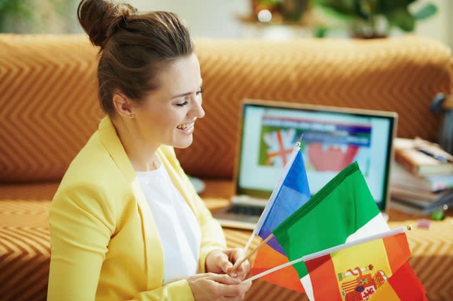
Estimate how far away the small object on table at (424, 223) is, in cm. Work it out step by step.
Edge pixels: (416, 224), (430, 224)
Real span ~ 2.4 cm
Apparent span = 430 - 416 = 14 px
Focal length ~ 950 px
Depth = focal length * real span / apparent span = 950 * 2.4 / 14 = 162.9 cm
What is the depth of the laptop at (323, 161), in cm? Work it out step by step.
Edge pixels: (214, 215), (396, 114)
Real span ~ 37.5 cm
Apparent span = sqrt((396 - 214)**2 + (215 - 114)**2) = 208 px
Depth = focal length * real span / apparent span = 950 * 37.5 / 208 = 171.3 cm
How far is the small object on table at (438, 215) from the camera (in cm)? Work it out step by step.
Edge pixels: (430, 215), (445, 215)
Real span ~ 2.6 cm
Apparent span = 445 - 430 = 15 px
Depth = focal length * real span / apparent span = 950 * 2.6 / 15 = 164.7 cm
